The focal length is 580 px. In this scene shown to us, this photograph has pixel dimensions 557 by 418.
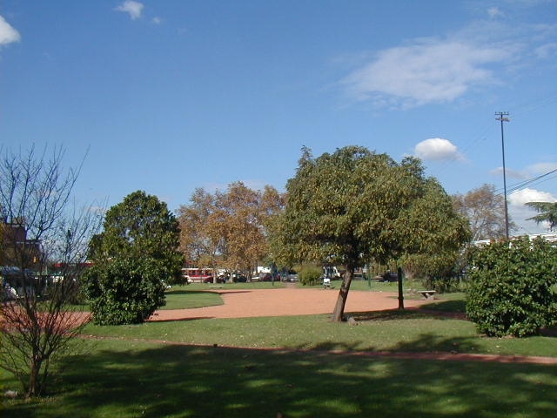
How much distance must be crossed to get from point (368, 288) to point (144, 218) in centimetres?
2130

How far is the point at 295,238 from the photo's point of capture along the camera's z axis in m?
18.5

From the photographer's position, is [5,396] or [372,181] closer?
[5,396]

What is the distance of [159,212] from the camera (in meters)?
43.2

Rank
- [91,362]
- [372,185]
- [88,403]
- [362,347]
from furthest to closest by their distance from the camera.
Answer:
[372,185], [362,347], [91,362], [88,403]

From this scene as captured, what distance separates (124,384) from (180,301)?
1006 inches

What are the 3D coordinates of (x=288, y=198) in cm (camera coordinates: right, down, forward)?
(33, -36, 1900)

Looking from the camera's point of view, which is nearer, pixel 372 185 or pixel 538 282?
pixel 538 282

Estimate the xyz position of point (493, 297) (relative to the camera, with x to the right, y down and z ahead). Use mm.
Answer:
(5225, 2143, 14094)

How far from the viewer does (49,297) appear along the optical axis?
7.62m

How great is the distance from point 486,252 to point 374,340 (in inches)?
146

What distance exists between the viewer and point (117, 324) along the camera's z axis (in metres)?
17.5

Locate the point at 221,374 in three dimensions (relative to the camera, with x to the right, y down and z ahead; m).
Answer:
(-0.92, 2.65, 9.34)

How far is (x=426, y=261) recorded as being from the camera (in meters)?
22.7

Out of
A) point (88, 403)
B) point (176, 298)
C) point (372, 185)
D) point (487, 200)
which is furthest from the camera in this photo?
point (487, 200)

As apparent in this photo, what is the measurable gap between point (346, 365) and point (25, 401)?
5.19 meters

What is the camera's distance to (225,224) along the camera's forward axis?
70312mm

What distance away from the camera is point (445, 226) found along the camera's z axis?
2123 centimetres

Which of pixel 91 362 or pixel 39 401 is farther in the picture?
pixel 91 362

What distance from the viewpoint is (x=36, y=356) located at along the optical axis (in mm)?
7539

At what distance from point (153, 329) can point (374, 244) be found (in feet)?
23.3

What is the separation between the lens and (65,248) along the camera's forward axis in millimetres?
7781

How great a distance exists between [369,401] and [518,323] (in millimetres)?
8087
